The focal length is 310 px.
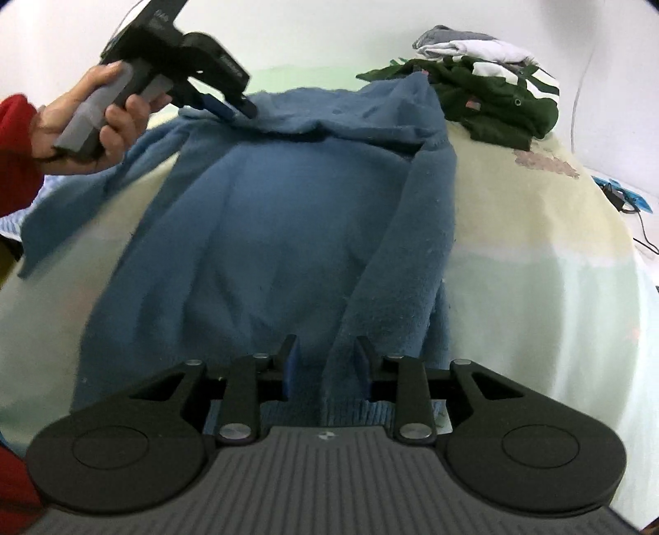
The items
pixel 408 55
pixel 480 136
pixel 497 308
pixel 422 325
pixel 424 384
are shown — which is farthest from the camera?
pixel 408 55

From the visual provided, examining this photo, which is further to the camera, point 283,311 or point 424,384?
point 283,311

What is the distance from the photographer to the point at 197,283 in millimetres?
176

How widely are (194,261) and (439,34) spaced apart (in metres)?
0.49

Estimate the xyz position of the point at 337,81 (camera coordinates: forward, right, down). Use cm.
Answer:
(50.3, 1.1, -36.5)

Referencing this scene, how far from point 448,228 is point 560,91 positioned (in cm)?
63.7

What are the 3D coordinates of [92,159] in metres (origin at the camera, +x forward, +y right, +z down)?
(0.183, -0.197, -0.093)

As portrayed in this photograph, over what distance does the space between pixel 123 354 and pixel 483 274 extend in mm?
242

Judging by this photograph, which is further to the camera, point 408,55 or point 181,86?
point 408,55

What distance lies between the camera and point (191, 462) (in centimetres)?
4.5

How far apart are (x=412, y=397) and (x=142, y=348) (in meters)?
0.15

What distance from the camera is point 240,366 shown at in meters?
0.09

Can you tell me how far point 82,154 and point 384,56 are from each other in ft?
1.85

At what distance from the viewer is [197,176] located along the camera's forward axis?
0.852 feet

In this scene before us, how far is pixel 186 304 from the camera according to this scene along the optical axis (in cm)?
16.6

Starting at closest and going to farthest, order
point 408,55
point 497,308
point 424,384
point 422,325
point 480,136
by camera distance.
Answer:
point 424,384 → point 422,325 → point 497,308 → point 480,136 → point 408,55

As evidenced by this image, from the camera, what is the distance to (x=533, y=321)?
0.18m

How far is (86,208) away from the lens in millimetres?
254

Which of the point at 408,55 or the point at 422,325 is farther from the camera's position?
the point at 408,55

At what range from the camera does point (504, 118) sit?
0.34m

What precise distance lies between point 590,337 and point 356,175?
23.0cm

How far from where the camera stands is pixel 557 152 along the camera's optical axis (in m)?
0.34

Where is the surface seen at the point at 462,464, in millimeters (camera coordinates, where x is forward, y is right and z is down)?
(46, 25, 36)
